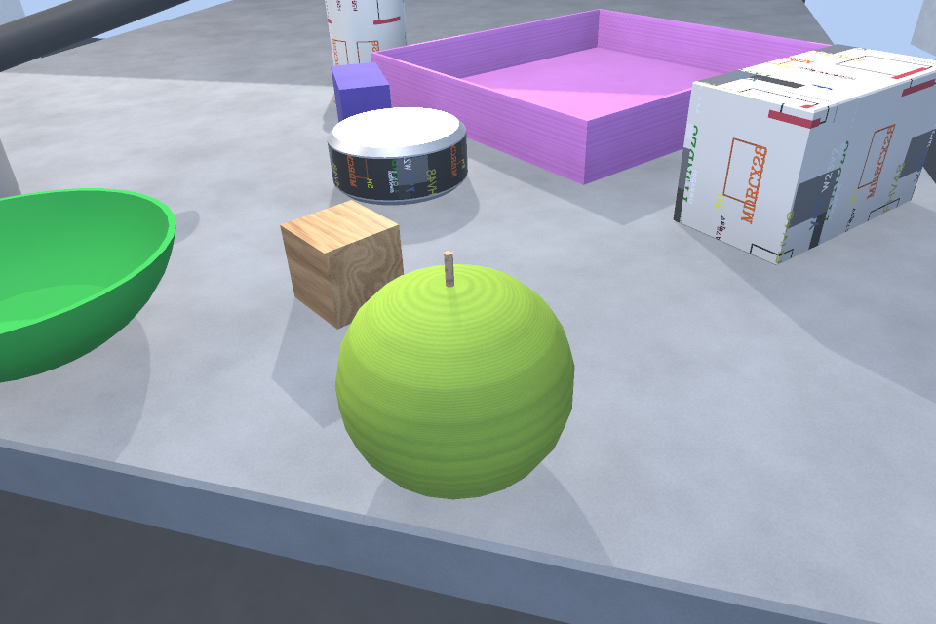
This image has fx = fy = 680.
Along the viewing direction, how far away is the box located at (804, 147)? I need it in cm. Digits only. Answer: 29.3
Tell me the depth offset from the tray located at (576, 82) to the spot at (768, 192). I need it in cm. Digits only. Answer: -28.6
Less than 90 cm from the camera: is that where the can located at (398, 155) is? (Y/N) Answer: Y
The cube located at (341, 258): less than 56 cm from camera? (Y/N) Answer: Y
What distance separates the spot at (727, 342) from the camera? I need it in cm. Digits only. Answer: 27.5
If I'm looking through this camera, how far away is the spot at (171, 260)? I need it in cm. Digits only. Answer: 35.2
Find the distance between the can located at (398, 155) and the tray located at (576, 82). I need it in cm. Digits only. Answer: 28.3
